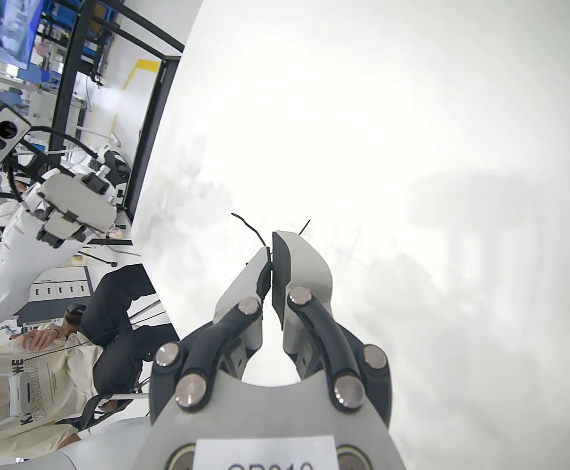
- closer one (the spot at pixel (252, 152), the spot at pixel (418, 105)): the spot at pixel (418, 105)
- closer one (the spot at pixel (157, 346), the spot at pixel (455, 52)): the spot at pixel (455, 52)
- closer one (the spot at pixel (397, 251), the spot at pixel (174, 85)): the spot at pixel (397, 251)
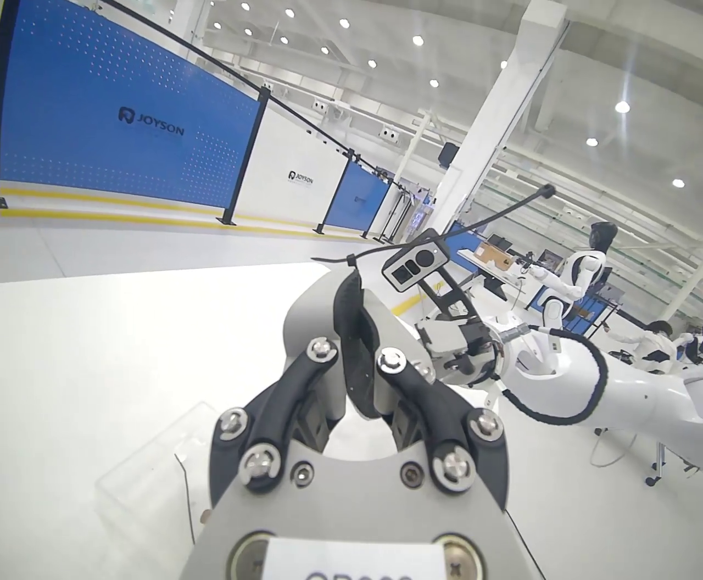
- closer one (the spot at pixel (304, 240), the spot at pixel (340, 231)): the spot at pixel (304, 240)
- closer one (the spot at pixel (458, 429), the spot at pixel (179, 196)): the spot at pixel (458, 429)
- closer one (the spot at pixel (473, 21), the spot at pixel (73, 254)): the spot at pixel (73, 254)
